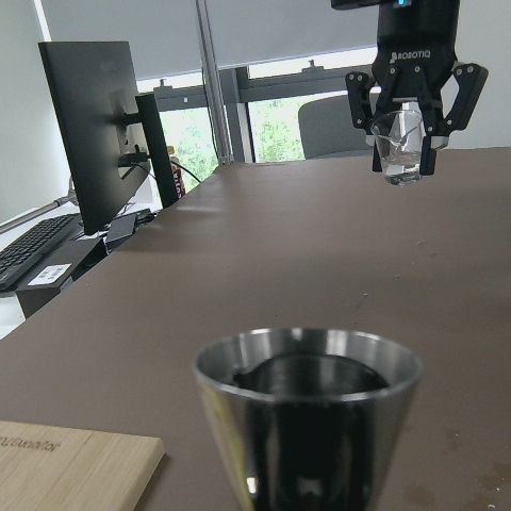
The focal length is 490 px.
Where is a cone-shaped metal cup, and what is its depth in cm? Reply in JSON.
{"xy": [305, 404], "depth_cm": 8.5}
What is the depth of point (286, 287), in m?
0.656
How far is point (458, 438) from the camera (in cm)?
38.8
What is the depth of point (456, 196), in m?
0.891
